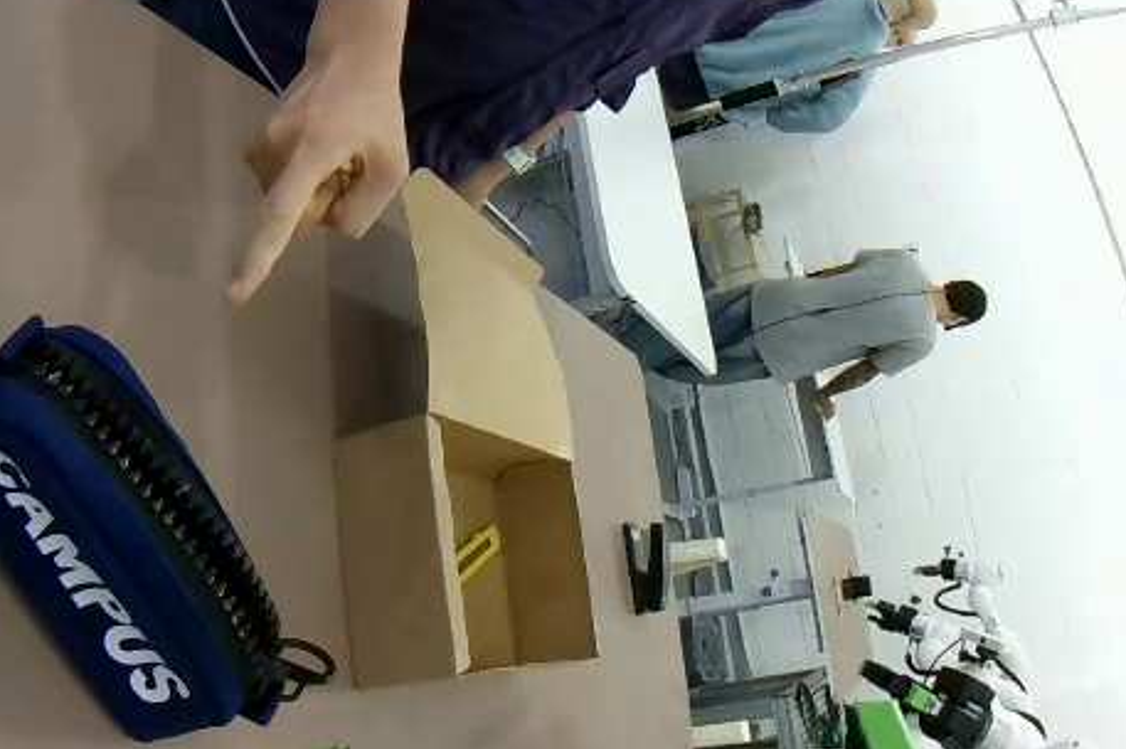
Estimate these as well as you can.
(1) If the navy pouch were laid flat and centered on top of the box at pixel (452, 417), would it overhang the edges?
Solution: no
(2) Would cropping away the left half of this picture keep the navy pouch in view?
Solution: no
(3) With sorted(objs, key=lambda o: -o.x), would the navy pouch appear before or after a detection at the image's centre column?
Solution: after
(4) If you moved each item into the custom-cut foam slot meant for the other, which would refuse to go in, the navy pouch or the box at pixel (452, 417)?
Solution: the box
